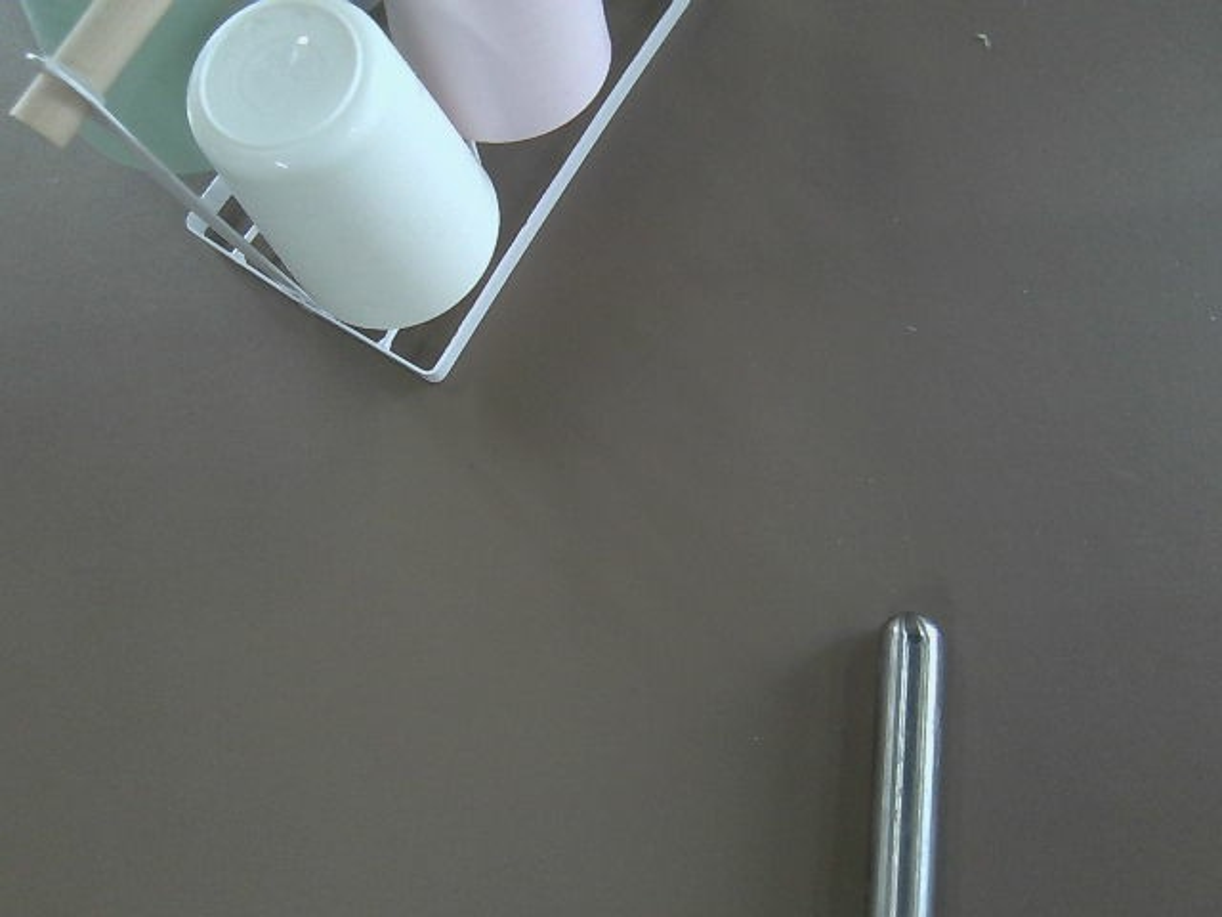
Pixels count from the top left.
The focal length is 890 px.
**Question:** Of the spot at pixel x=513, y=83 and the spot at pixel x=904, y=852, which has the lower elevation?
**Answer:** The spot at pixel x=904, y=852.

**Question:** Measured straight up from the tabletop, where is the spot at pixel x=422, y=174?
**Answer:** 13.6 cm.

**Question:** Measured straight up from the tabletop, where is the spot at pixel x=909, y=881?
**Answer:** 1.9 cm.

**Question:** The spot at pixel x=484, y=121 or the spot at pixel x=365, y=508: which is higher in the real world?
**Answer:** The spot at pixel x=484, y=121.

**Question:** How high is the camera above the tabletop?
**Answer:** 37.0 cm.

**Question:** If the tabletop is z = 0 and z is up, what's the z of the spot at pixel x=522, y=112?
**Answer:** 9.8 cm.

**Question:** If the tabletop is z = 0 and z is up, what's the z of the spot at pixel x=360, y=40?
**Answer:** 16.2 cm.

